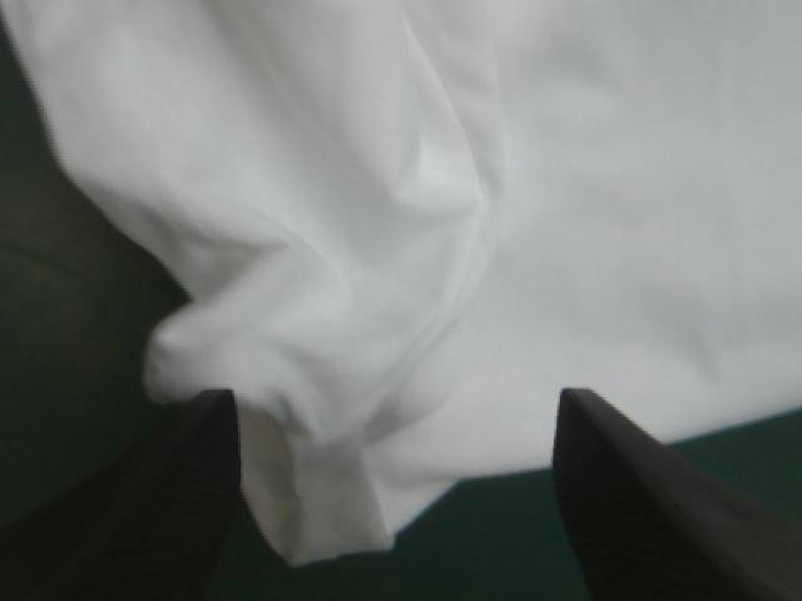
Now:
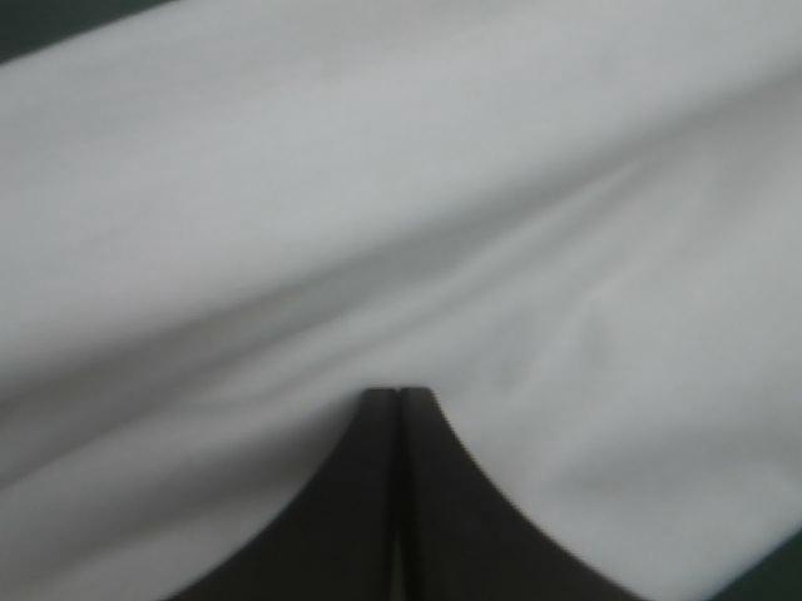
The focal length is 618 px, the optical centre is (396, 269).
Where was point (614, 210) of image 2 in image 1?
out of view
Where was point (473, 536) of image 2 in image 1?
on the gripper
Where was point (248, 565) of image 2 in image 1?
on the gripper
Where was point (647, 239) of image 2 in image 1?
out of view
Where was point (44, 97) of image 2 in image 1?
out of view
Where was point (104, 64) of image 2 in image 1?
out of view
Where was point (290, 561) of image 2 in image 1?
on the gripper
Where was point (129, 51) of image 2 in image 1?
out of view
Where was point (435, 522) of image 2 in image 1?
on the gripper
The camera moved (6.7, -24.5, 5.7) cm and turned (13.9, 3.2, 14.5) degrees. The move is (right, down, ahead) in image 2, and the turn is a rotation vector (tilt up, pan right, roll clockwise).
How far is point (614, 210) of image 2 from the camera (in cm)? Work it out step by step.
In image 1: out of view, so can't triangulate
Depth by eye: about 14.2 cm
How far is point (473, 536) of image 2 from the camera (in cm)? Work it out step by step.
In image 1: it moves with the camera, so can't triangulate
Depth by eye: about 7.0 cm
